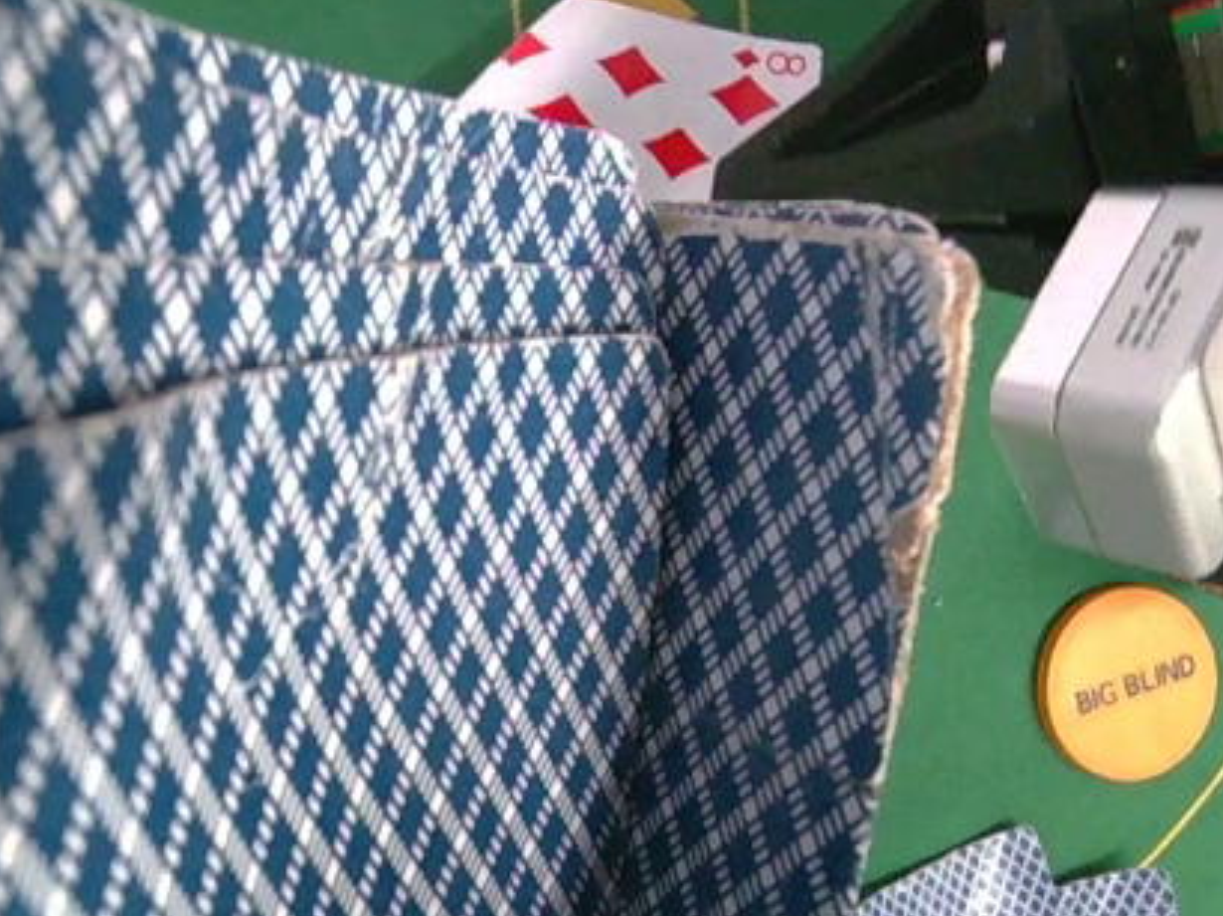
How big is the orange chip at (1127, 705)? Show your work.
True size ~ 4.9 cm
Endpoints: (1127, 586), (1127, 780)
Size in pixels = 780 - 586 = 194 px
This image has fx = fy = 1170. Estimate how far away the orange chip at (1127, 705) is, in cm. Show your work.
Distance = focal length * true size / size in pixels = 1170 * 4.9 / 194 = 29.6 cm
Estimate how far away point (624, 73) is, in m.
0.254
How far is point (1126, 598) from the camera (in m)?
0.288
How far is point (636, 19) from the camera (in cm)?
25.8
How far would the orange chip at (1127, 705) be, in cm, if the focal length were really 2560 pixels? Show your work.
Distance = focal length * true size / size in pixels = 2560 * 4.9 / 194 = 64.7 cm
